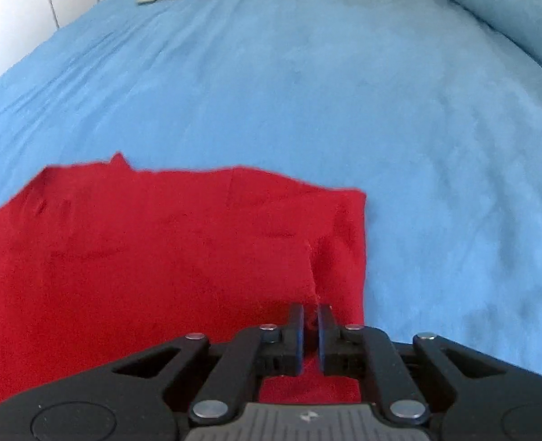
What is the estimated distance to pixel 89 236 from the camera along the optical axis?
18.9 centimetres

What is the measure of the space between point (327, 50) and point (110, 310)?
1.335 ft

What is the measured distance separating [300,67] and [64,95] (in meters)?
0.353

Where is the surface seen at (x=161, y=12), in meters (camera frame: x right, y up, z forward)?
(-0.302, 0.547, 0.723)

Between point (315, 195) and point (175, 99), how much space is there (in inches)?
8.66

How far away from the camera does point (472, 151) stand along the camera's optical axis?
0.238 m

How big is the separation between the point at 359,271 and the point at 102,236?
0.152 meters

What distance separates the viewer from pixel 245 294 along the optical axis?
0.502 ft

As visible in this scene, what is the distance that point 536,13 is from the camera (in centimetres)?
31.2

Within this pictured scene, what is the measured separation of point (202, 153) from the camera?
259mm

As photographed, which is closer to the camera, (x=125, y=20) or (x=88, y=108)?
(x=88, y=108)

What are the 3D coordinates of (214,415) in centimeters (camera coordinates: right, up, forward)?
(-1.2, -3.6, 5.5)

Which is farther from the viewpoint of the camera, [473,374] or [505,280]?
[505,280]

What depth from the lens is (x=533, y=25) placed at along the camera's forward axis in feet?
1.058

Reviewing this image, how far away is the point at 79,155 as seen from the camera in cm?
28.4

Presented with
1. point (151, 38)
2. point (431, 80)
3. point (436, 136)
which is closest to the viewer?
point (436, 136)

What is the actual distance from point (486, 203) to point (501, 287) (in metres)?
0.070

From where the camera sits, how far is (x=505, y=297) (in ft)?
0.493

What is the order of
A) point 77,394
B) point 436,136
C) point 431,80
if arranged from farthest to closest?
point 431,80, point 436,136, point 77,394

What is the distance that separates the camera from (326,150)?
249mm

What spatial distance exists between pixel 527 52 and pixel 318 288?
539 mm

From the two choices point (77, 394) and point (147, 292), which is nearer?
point (77, 394)

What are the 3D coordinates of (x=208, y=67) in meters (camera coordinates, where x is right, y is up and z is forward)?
(-0.085, 0.200, 0.400)
